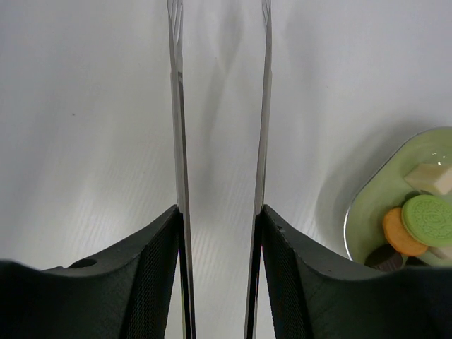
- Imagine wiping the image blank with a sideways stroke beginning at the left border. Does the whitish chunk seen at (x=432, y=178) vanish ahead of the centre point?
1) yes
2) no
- 2)
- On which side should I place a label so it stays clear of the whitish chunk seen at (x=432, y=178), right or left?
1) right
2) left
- 2)
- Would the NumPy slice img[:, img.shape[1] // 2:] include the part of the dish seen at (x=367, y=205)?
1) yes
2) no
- 1)
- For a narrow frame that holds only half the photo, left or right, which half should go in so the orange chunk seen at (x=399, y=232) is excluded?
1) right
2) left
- 2)
